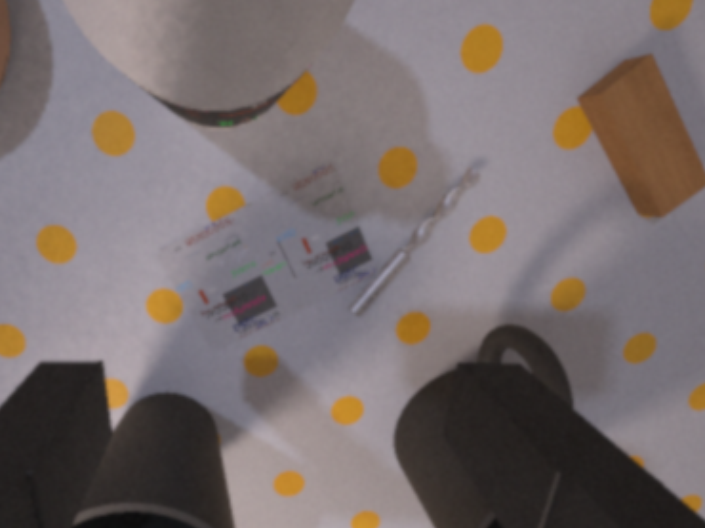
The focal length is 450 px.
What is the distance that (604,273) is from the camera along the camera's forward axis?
9.77 inches

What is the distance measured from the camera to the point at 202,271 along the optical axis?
194 mm

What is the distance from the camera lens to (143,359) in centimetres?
19.5

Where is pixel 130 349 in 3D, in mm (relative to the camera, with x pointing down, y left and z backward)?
(41, 105, -193)

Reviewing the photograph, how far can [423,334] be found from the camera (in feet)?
0.758

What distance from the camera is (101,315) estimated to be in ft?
0.610

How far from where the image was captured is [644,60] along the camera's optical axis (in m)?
0.213

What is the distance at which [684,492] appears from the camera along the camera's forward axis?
29.9 centimetres

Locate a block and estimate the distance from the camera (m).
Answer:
(644, 136), 0.221 m

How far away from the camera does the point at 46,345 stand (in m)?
0.181
